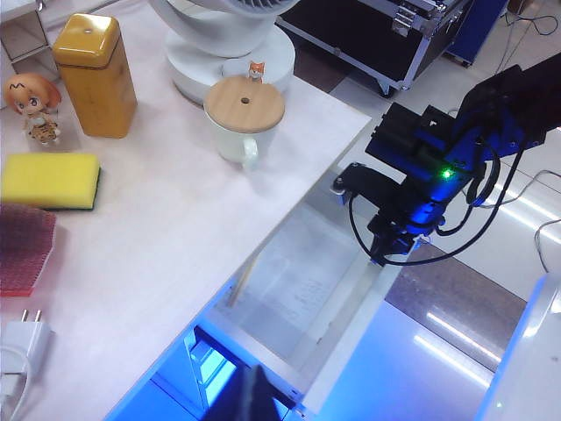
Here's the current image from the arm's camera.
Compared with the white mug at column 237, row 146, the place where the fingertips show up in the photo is lower.
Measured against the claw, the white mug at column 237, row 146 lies left.
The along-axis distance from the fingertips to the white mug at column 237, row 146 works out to 43.2 cm.
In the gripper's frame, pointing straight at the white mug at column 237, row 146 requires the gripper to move down.
